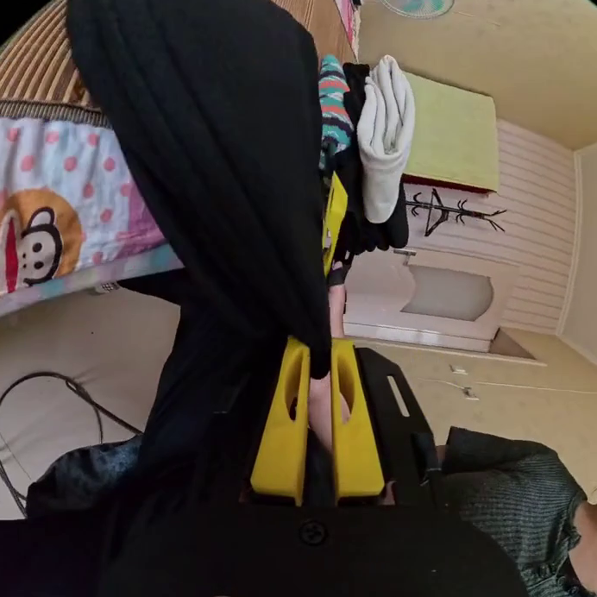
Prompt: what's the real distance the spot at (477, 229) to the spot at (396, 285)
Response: Straight line: 115.7 centimeters.

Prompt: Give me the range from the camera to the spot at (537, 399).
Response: Estimated at 96.7 centimeters.

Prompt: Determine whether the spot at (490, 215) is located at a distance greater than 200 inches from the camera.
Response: No.

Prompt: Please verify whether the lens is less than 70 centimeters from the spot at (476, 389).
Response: No.

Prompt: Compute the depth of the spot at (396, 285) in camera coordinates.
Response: That's 254.0 centimeters.

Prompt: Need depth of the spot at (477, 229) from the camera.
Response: 221.6 centimeters, roughly.

